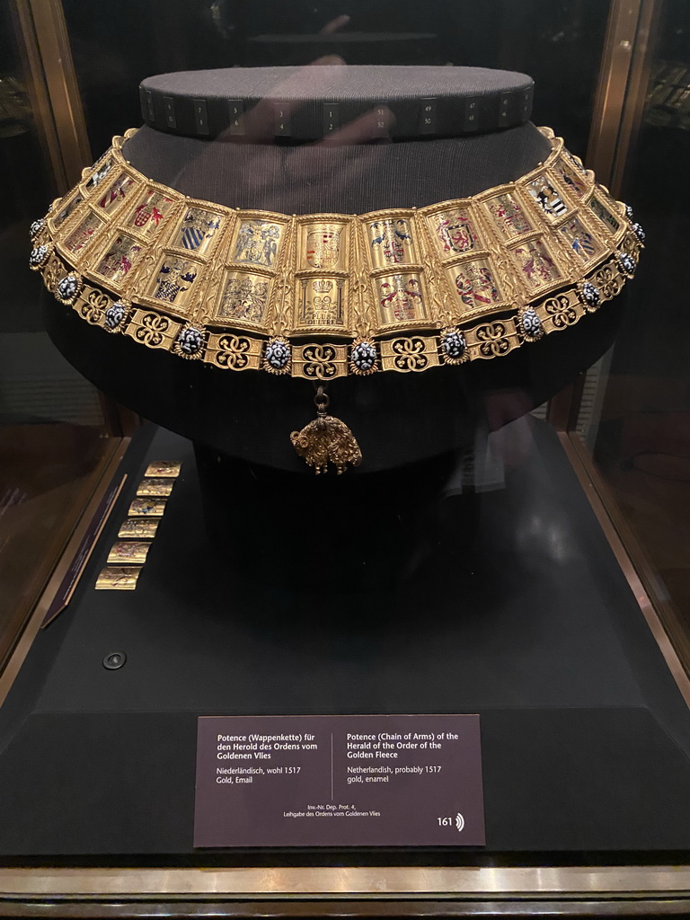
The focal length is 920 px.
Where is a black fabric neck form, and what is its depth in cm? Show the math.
Pixel: (338, 100)
Endpoints: (142, 102), (531, 100)
Size in the image = √((531 - 142)² + (102 - 100)²) = 389 px
Real size ≈ 23.6 cm
Distance = focal length × real size / size in the image = 920 × 23.6 / 389 = 55.8 cm
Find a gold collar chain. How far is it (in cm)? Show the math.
Pixel: (334, 270)
Endpoints: (30, 266), (633, 270)
Size in the image = √((633 - 30)² + (270 - 266)²) = 603 px
Real size ≈ 35.8 cm
Distance = focal length × real size / size in the image = 920 × 35.8 / 603 = 54.6 cm
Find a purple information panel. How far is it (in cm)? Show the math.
Pixel: (338, 782)
Endpoints: (197, 782), (482, 782)
Size in the image = 482 - 197 = 285 px
Real size ≈ 18.7 cm
Distance = focal length × real size / size in the image = 920 × 18.7 / 285 = 60.4 cm
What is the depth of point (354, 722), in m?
0.624
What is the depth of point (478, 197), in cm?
56.1
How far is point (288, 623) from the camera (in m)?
0.699
